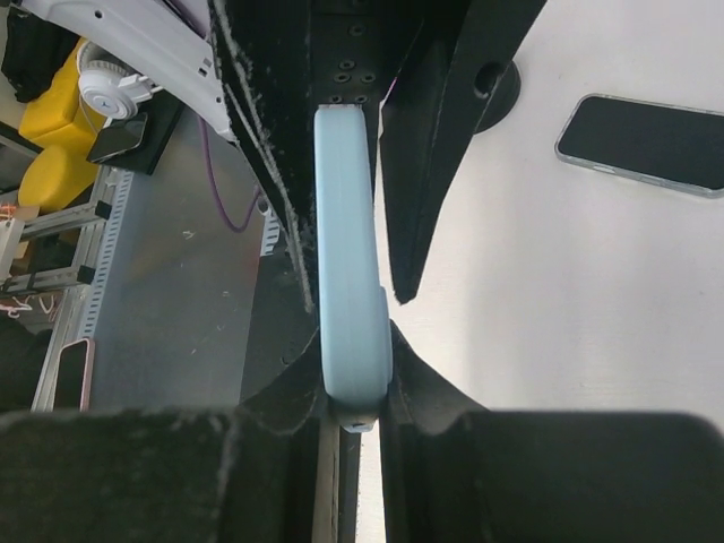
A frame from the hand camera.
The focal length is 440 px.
**What's the depth to the spot at pixel (456, 350), in centimeters?**
roughly 43.3 cm

**i need the depth for the spot at pixel (274, 236)
Report lengths in centimeters.**
roughly 58.7 cm

**distance from camera to the spot at pixel (126, 23), in centimeters?**
roughly 35.0 cm

**What is the depth value of the spot at pixel (502, 269), in centimeters?**
roughly 43.6 cm

